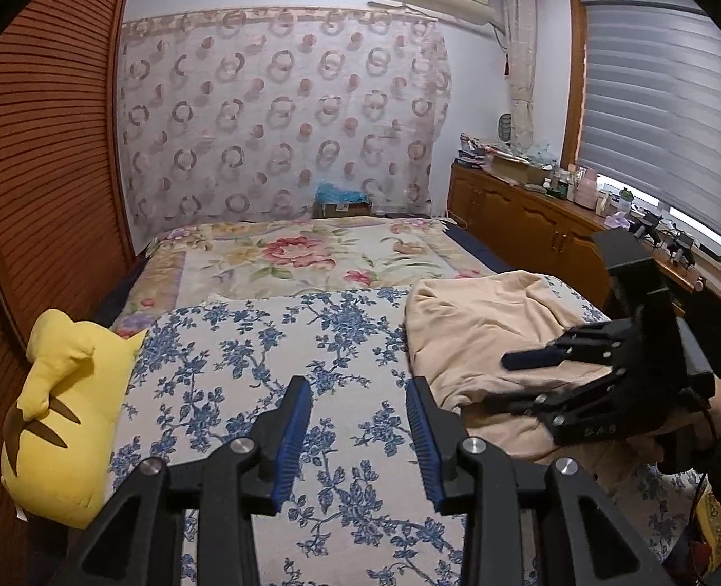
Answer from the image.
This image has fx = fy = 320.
Estimate the distance between the camera and the blue-flowered bedspread located at (271, 364). Measure in cm. Just the number. -> 30.8
Give me the range from the camera to point (461, 292). Measure in cm. Just the number. -> 42.7
Please compute the straight-line distance between point (449, 70) and the blue-flowered bedspread located at (271, 364). Measure in cm. Just the number. -> 236.2
Check: point (449, 70) nearer than 100 cm to camera? Reply YES or NO. -> NO
Give me the depth of point (259, 165). Measure in cm. Just the number. -> 185.2
Which is further into the scene, point (103, 385) or point (581, 265)? -> point (581, 265)
please estimate depth for point (105, 410)
Measure in cm. Just the number. -> 36.9
Depth reading at point (160, 275) in cm? Just the number. -> 90.5
